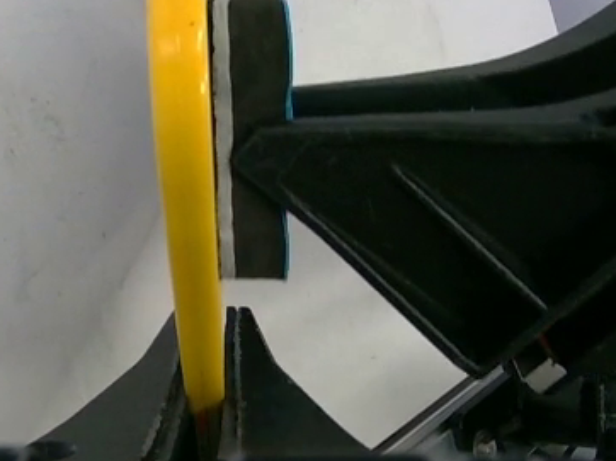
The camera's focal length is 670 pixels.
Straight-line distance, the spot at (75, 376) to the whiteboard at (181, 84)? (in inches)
~11.5 in
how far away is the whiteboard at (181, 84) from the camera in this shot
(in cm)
~6.7 cm
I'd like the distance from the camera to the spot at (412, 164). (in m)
~0.158 m
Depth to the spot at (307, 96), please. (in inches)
~7.2 in
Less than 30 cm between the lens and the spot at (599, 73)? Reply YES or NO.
YES
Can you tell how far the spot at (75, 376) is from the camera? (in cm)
~32.5 cm
